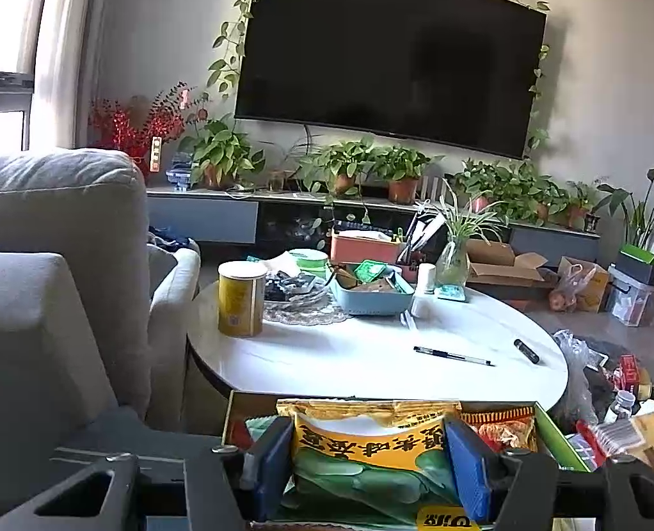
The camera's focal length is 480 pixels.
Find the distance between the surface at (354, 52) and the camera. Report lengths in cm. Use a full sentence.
The range from the camera to the surface at (354, 52) is 220.6 cm.

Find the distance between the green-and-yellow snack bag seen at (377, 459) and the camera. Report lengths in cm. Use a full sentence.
The range from the camera to the green-and-yellow snack bag seen at (377, 459) is 12.2 cm.

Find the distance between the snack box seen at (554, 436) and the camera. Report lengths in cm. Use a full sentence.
The range from the camera to the snack box seen at (554, 436) is 34.6 cm.

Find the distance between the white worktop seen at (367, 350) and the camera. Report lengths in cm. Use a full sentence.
The range from the camera to the white worktop seen at (367, 350) is 81.6 cm.

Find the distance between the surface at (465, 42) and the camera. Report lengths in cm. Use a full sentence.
The range from the camera to the surface at (465, 42) is 226.4 cm.

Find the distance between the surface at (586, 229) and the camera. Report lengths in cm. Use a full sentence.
The range from the camera to the surface at (586, 229) is 256.6 cm.

